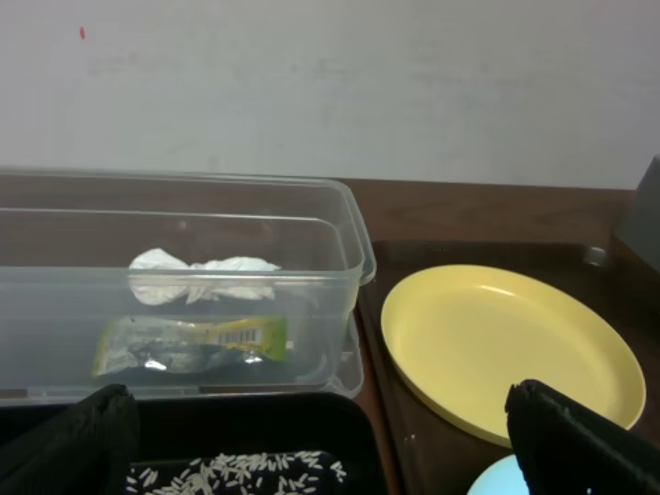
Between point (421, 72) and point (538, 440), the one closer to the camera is point (538, 440).
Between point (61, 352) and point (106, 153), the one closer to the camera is point (61, 352).
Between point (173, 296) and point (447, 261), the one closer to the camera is point (173, 296).
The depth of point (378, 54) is 54.5 centimeters.
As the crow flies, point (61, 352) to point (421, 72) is 49.4 centimeters.
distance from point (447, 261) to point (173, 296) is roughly 28.0 centimeters
